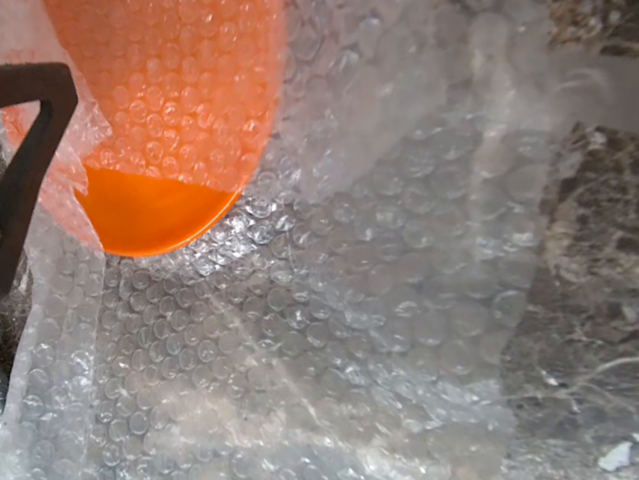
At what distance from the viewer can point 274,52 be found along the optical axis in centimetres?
15.7

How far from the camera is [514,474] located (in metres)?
0.181

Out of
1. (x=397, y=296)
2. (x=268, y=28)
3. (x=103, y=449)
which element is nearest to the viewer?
(x=268, y=28)

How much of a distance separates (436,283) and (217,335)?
9.4 centimetres

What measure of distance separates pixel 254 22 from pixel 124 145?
7.6cm

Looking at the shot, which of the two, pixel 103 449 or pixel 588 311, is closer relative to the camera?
pixel 588 311

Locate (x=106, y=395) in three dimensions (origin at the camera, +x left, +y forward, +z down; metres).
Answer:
(0.119, 0.237, 0.082)

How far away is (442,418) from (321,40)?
0.440 feet

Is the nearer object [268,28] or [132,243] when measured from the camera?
[268,28]

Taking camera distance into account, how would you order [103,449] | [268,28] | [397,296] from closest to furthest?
[268,28]
[397,296]
[103,449]

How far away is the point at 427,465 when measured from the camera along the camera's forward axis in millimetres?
190

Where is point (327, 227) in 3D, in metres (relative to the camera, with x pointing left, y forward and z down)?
(-0.001, 0.183, -0.004)

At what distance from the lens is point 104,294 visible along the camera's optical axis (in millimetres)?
224

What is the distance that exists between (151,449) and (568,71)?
230 mm

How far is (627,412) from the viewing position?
168 millimetres

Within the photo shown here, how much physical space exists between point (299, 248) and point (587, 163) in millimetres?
90

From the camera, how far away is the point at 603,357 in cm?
16.8

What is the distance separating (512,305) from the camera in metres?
0.172

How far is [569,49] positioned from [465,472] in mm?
133

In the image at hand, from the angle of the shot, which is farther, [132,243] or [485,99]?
[132,243]

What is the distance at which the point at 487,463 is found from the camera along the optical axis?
0.183m

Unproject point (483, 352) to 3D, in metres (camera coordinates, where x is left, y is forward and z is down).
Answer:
(-0.052, 0.177, 0.036)

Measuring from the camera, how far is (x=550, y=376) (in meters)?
0.173
